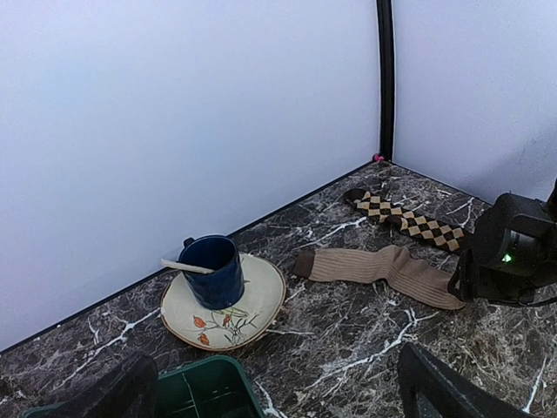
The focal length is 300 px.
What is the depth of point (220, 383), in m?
0.32
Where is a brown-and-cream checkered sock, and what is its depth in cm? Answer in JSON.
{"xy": [451, 239], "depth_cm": 50.1}
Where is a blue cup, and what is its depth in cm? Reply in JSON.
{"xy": [219, 289], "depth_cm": 41.4}
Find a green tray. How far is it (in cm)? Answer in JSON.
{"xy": [211, 387], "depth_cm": 31.8}
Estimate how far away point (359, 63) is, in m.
0.68
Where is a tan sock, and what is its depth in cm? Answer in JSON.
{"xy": [412, 278], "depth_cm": 44.9}
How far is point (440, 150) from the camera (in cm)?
71.7
